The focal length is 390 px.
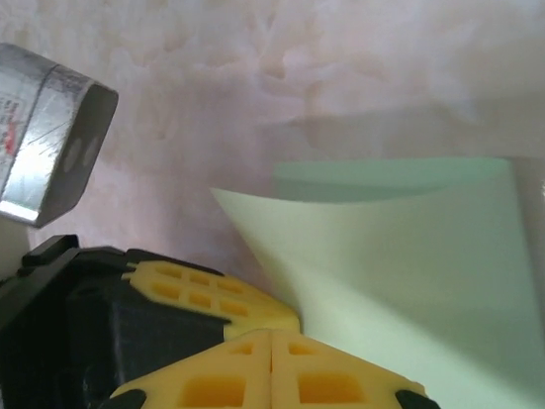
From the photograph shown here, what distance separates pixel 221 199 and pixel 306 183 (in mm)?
48

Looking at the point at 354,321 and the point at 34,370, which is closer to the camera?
the point at 34,370

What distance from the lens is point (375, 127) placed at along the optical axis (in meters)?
0.119

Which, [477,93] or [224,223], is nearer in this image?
[477,93]

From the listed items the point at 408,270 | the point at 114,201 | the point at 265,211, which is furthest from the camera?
the point at 114,201

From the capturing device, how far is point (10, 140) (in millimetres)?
87

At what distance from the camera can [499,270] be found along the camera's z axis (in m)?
0.099

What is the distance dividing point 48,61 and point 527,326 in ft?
0.429

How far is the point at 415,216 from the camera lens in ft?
0.369

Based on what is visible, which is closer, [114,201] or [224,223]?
[224,223]

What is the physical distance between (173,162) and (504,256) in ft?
0.496

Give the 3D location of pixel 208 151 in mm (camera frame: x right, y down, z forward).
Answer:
(-29, -24, 177)

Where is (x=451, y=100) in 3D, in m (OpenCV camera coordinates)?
(0.048, -0.028, 0.103)

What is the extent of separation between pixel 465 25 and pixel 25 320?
13.7cm

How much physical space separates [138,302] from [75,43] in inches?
9.38

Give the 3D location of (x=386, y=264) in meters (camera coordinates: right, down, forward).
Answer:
(0.035, 0.019, 0.120)

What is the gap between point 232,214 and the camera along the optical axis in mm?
168

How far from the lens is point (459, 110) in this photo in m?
0.102

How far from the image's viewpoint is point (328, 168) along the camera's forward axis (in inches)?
5.20

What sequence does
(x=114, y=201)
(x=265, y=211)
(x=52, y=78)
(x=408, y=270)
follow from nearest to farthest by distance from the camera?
1. (x=52, y=78)
2. (x=408, y=270)
3. (x=265, y=211)
4. (x=114, y=201)

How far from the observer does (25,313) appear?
10.0cm

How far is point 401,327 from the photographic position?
0.118m
